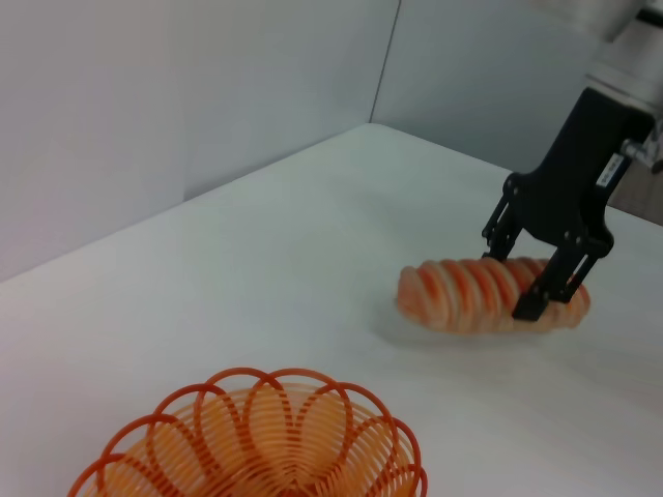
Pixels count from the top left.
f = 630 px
what is distance of the spot at (435,67) to the camera
Options: 24.7 cm | 80.9 cm | 44.7 cm
80.9 cm
Estimate how far from the lens the spot at (604,428) is.
Options: 76.8 cm | 41.4 cm
41.4 cm
How far off is the spot at (439,141) from the spot at (217,294)?
Options: 89.2 cm | 48.8 cm | 26.6 cm
48.8 cm
Which is further into the scene, the spot at (520,310) or the spot at (167,196)?
Options: the spot at (167,196) | the spot at (520,310)
the spot at (167,196)
Could you estimate how far the spot at (190,59) is from the camera?
Options: 90.8 cm | 168.9 cm | 48.8 cm | 314.2 cm
48.8 cm
The spot at (217,294) is how far from the camera?
Options: 46.3 cm | 16.5 cm | 27.7 cm
46.3 cm
How much distance lies between the spot at (520,310) and the spot at (604,428), point to point?
Options: 9.5 cm | 4.9 cm
9.5 cm
